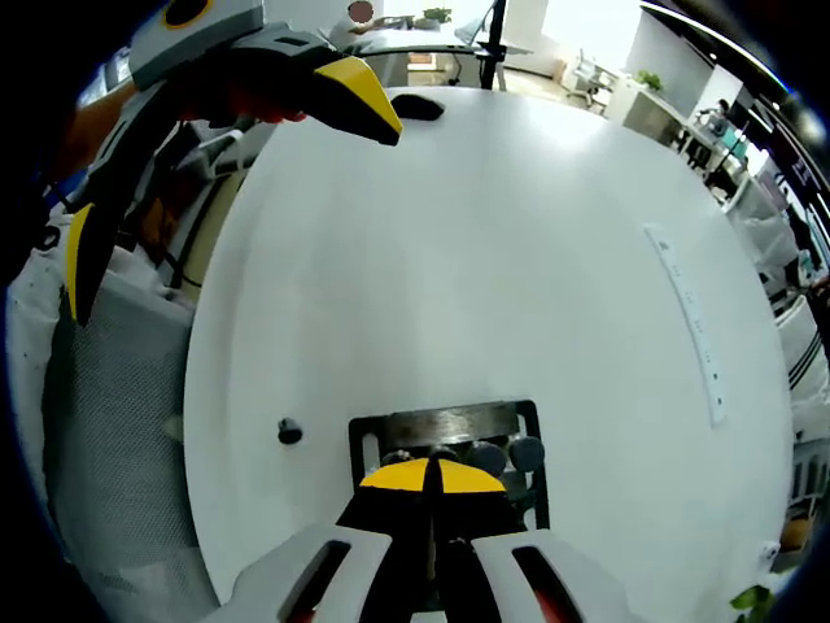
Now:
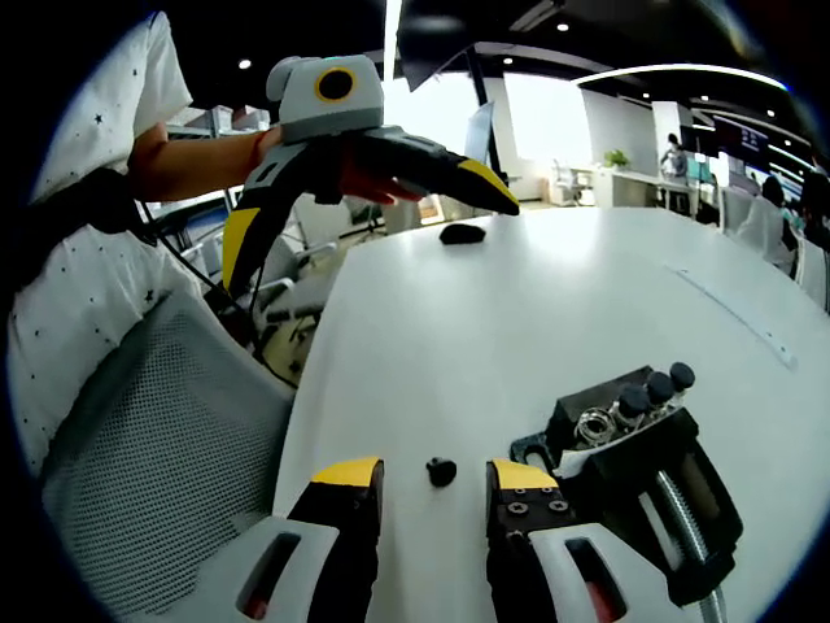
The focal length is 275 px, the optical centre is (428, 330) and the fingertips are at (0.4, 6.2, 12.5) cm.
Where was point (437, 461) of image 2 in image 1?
[286, 424]
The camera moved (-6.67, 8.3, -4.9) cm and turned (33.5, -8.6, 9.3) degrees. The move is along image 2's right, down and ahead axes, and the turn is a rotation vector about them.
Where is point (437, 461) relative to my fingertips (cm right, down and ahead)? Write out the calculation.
Match in image 1: (286, 424)
Lens distortion: significant, but it mostly cancels in the depth
With the camera's turn undone = (286, 424) rotated by (-33.5, 8.6, -9.3) degrees = (315, 700)
Parallax in y = 700 − 461 = 239 px
Pixels from centre = 700 − 330 = 370 px
Depth = (focal length × move down − pixels from centre × move ahead) / parallax = (275 × 8.3 − 370 × (-4.9)) / 239 = (2282.5 − (-1813)) / 239 = 4095.5 / 239 = 17.1 cm
Right of the camera ≈ 0.6 cm
Down from the camera ≈ 8.8 cm
From the fingertips = (right, down, depth) − fingertips = (0.6, 8.8, 17.1) − (0.4, 6.2, 12.5) = (0.2, 2.6, 4.6) cm
Between the fingers? no
